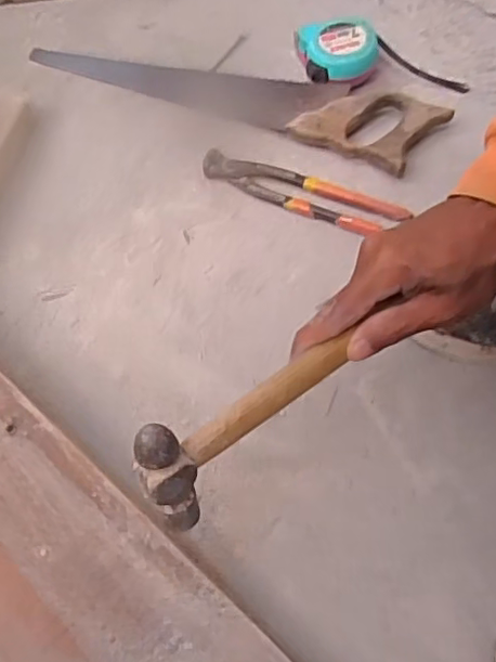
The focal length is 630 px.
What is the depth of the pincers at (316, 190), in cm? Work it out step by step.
Opposite edges: (203, 157), (399, 222)
True size: about 21.0 cm
Size in the image = sqrt((399 - 203)^2 + (222 - 157)^2) = 206 px
Depth = focal length * true size / size in the image = 630 * 21.0 / 206 = 64.2 cm
